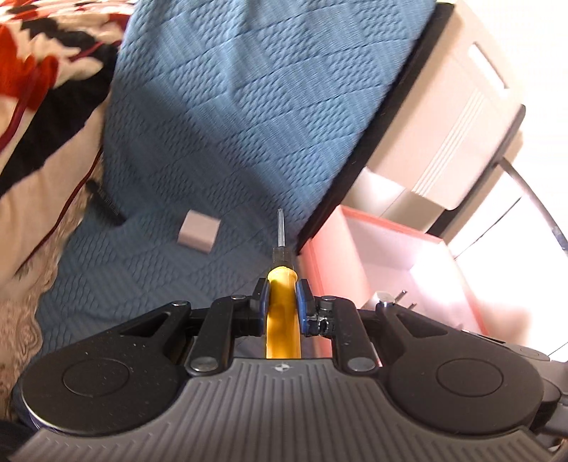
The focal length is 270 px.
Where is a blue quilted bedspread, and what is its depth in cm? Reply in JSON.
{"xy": [241, 105], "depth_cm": 31.9}
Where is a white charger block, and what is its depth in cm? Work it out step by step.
Location: (198, 233)
Edge pixels: (182, 225), (216, 237)
Apparent size = √((216 - 182)² + (237 - 225)²) = 36 px
Physical size ≈ 5.3 cm
Distance = focal length · physical size / apparent size = 270 · 5.3 / 36 = 39.8 cm
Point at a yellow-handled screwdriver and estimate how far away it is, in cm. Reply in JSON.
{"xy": [283, 326], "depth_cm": 11.9}
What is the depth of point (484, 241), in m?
0.537
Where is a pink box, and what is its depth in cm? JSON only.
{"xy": [379, 263], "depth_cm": 54.6}
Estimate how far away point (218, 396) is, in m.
0.048
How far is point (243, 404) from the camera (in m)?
0.046
